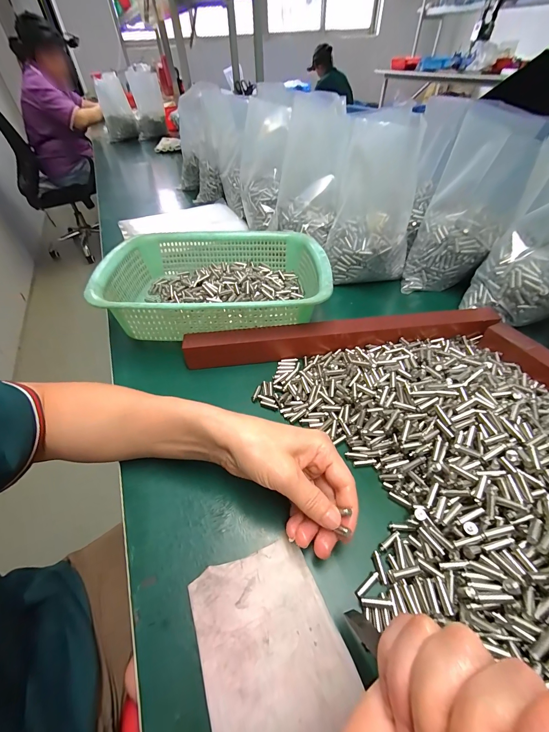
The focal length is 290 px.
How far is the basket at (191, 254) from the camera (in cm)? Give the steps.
Endpoints: (85, 288), (333, 283)
Actual size ≈ 35.8 cm
Size in the image = √((333 − 85)² + (288 − 283)²) = 248 px
Depth = focal length × actual size / size in the image = 290 × 35.8 / 248 = 41.9 cm
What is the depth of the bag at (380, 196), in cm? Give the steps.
Endpoints: (386, 108), (360, 283)
Actual size ≈ 27.2 cm
Size in the image = √((386 − 360)² + (283 − 108)²) = 177 px
Depth = focal length × actual size / size in the image = 290 × 27.2 / 177 = 44.6 cm
